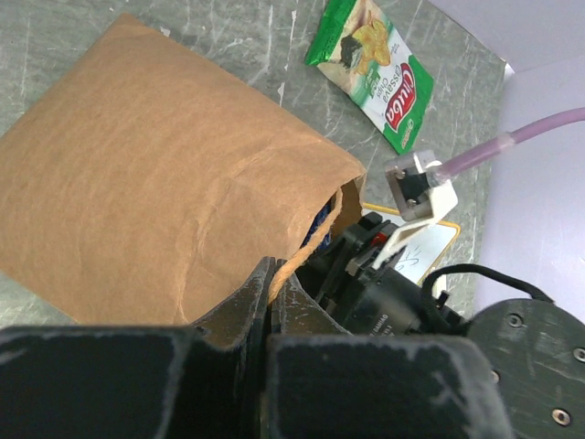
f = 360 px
Estimate how far the table at <184, 27> lies from the green chip bag at <375, 69> in the physical scene. (in inches) Return JSON.

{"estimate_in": 12.6}

From the camera, how far is the surface at <504, 209>, in inches? Return JSON.

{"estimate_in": 34.5}

The green chip bag at <375, 69> and the table at <184, 27>: which is further from the camera? Return JSON.

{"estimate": "green chip bag"}

Roughly how far is the surface at <284, 287> from the surface at <356, 325> in the actual scene, in inches? Return JSON.

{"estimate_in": 5.7}

